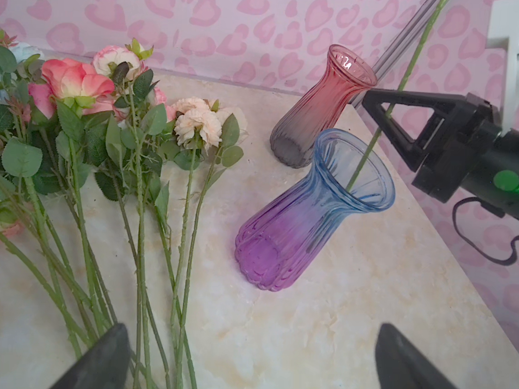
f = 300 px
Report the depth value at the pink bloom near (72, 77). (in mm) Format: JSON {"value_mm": 402}
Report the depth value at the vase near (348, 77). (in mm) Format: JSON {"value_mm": 482}
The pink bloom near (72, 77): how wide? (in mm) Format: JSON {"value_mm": 47}
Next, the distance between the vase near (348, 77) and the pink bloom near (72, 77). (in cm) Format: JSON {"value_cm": 39.8}
